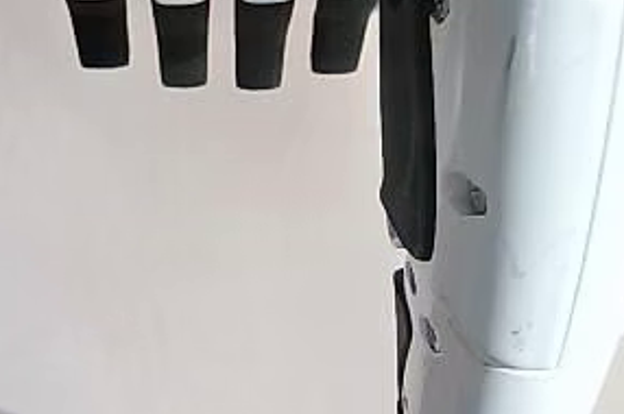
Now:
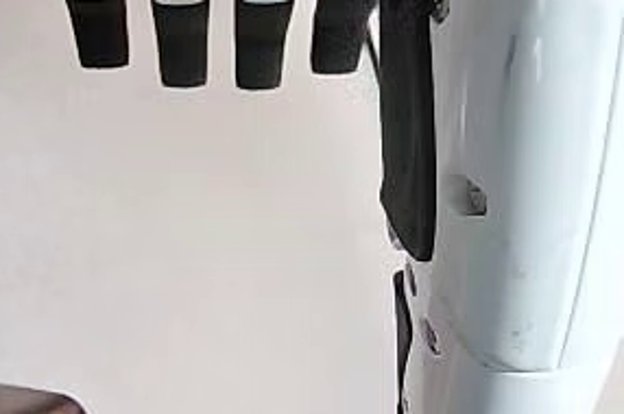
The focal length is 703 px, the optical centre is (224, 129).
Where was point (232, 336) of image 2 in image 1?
[266, 358]
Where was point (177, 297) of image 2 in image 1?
[215, 317]
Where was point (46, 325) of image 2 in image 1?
[85, 342]
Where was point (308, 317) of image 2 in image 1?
[343, 341]
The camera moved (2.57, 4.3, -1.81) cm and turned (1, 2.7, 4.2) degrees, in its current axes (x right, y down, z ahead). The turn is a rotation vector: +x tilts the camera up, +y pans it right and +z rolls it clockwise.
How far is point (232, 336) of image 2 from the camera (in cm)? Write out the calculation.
In image 1: (266, 358)
Lens distortion: small
Corrected for the turn = (266, 358) rotated by (-1, -2.7, -4.2) degrees = (250, 369)
Disparity in y = 369 - 336 = 33 px
Pixels from centre = 369 - 129 = 240 px
Depth = (focal length · move down - pixels from centre · move ahead) / disparity = (703 · 4.3 - 240 · (-1.81)) / 33 = (3022.9 - (-434.4)) / 33 = 3457.3 / 33 = 104.8 cm
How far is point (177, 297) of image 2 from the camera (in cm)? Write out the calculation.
In image 1: (215, 317)
Lens distortion: small
Corrected for the turn = (215, 317) rotated by (-1, -2.7, -4.2) degrees = (196, 332)
Disparity in y = 332 - 297 = 35 px
Pixels from centre = 332 - 129 = 203 px
Depth = (focal length · move down - pixels from centre · move ahead) / disparity = (703 · 4.3 - 203 · (-1.81)) / 35 = (3022.9 - (-367.43)) / 35 = 3390.33 / 35 = 96.9 cm
